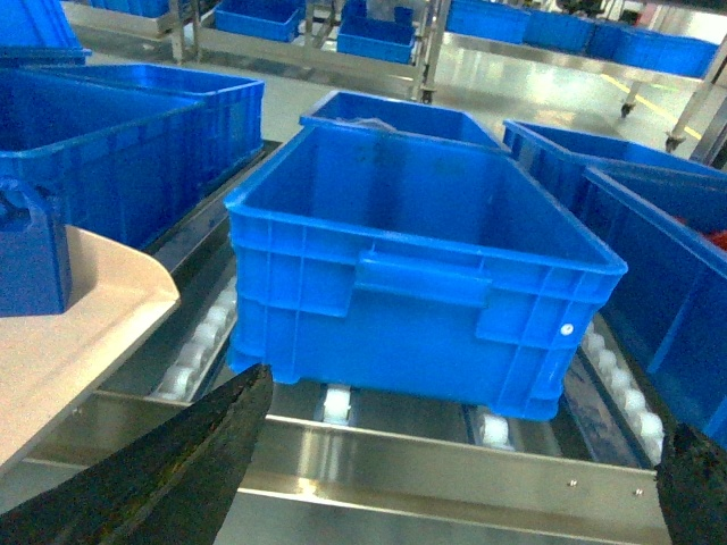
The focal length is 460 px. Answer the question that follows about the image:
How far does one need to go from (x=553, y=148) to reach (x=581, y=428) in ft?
1.932

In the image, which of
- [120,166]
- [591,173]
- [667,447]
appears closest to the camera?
[667,447]

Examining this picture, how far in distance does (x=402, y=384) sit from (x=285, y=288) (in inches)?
5.52

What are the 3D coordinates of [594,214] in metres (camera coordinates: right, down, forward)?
(0.359, -0.108, 0.733)

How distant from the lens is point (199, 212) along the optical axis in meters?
0.710

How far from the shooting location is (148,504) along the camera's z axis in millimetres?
64

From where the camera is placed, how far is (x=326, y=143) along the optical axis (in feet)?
2.399

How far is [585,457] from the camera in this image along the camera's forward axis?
0.419 metres

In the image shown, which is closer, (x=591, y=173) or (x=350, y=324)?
(x=350, y=324)

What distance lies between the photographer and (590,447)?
42.4cm

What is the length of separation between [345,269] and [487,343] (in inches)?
5.38

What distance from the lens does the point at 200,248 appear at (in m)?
0.605

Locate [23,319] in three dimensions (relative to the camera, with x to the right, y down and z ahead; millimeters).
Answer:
(-229, 26, 296)

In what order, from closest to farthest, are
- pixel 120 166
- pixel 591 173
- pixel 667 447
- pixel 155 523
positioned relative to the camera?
pixel 155 523
pixel 667 447
pixel 120 166
pixel 591 173

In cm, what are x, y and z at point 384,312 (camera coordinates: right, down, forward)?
(1.0, 2.7, 37.7)

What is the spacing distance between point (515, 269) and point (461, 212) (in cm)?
41.5

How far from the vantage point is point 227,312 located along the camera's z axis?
1.672 feet

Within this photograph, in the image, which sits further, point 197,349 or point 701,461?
point 197,349

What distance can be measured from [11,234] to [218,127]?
2.034 feet

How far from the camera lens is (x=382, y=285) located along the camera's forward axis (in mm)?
348

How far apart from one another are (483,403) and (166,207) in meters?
0.549

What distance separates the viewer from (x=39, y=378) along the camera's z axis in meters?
0.268
